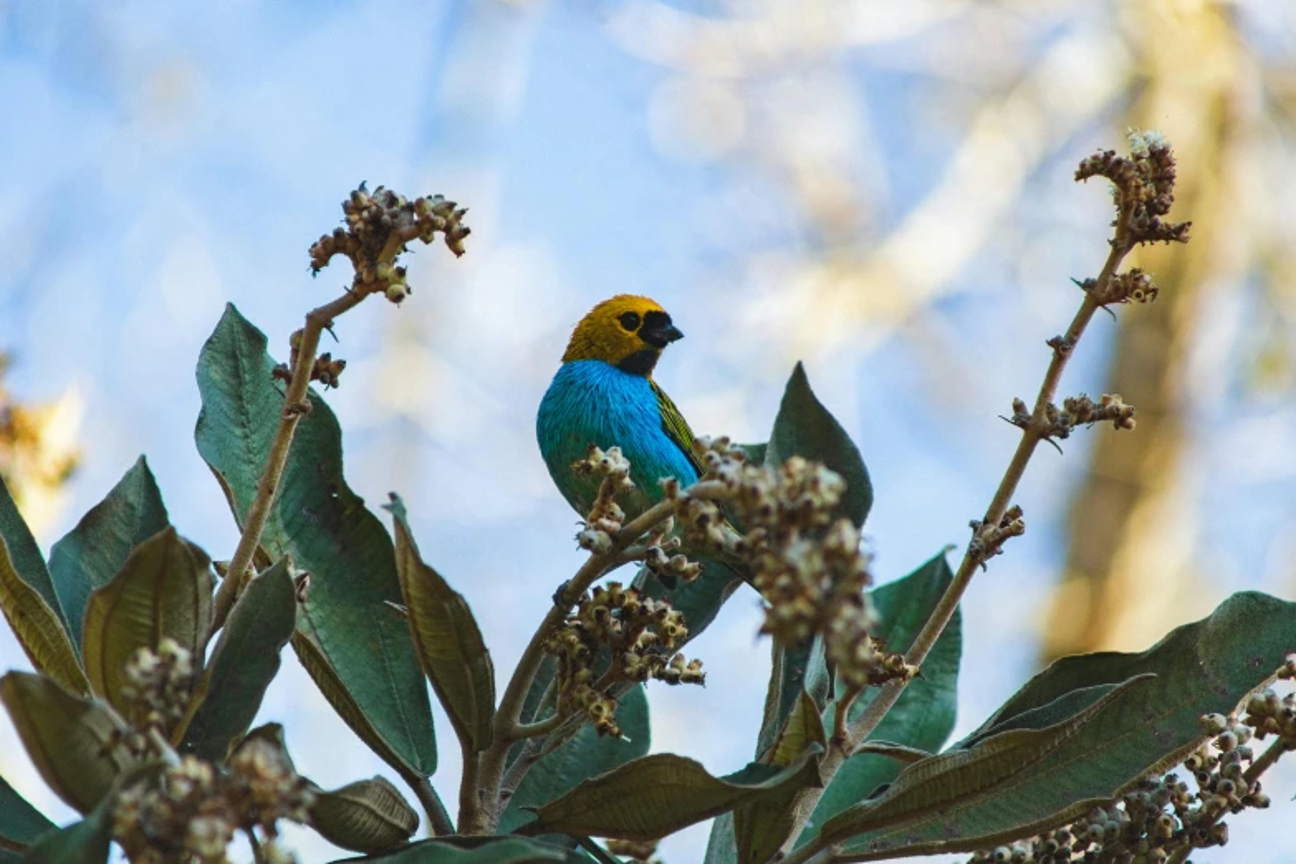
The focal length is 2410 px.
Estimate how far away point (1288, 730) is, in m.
0.61
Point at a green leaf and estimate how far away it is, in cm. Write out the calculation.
Location: (318, 545)
Opposite edges: (219, 326), (424, 773)
Size in the image = √((424 - 219)² + (773 - 326)²) = 492 px
Physical size ≈ 14.1 cm
Distance = focal length · physical size / size in the image = 2410 · 14.1 / 492 = 69.1 cm
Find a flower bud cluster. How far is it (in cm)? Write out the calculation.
Location: (1156, 810)
Opposite edges: (970, 863), (1252, 760)
Size in the image = √((1252 - 970)² + (863 - 760)²) = 300 px
Physical size ≈ 8.0 cm
Distance = focal length · physical size / size in the image = 2410 · 8.0 / 300 = 64.3 cm
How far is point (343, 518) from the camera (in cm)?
69.7
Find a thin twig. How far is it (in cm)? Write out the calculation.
Location: (967, 566)
Opposite edges: (793, 859), (1126, 209)
Size in the image = √((1126 - 793)² + (859 - 209)²) = 730 px
Physical size ≈ 19.4 cm
Distance = focal length · physical size / size in the image = 2410 · 19.4 / 730 = 64.0 cm
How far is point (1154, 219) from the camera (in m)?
0.65
